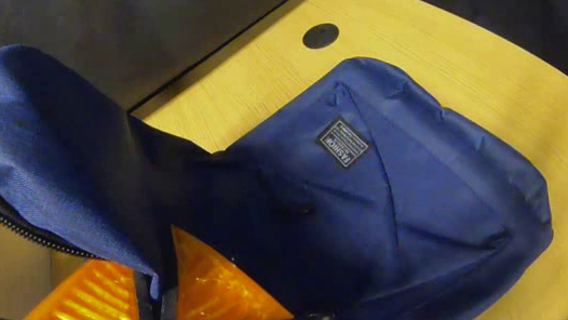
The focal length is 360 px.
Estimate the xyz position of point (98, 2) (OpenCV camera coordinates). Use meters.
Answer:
(-0.211, -0.208, 0.321)

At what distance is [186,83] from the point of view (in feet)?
1.588

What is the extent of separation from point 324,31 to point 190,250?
0.423m

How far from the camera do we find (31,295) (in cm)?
32.8

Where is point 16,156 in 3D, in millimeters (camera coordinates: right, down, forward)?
(-75, 3, 78)

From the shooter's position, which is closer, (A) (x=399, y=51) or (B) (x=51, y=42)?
(B) (x=51, y=42)

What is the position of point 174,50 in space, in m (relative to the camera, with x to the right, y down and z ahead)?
(-0.146, -0.169, 0.430)

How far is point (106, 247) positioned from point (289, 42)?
438 mm

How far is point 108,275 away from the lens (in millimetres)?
98

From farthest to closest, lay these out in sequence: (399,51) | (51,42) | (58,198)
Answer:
(399,51), (51,42), (58,198)

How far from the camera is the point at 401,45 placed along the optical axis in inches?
15.69

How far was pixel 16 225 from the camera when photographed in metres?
0.087

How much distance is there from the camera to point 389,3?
44.4 centimetres

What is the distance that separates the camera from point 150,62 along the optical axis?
0.419 m

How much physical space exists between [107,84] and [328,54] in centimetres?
30.1

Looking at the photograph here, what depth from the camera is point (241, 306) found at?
0.316 ft

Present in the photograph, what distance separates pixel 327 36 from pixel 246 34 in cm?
13.0

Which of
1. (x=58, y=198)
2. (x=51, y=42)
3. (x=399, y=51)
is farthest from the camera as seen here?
(x=399, y=51)

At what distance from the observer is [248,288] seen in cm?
10.5

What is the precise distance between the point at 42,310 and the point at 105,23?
39.0 cm

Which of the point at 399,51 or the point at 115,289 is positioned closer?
the point at 115,289

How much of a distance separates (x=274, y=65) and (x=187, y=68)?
129 mm
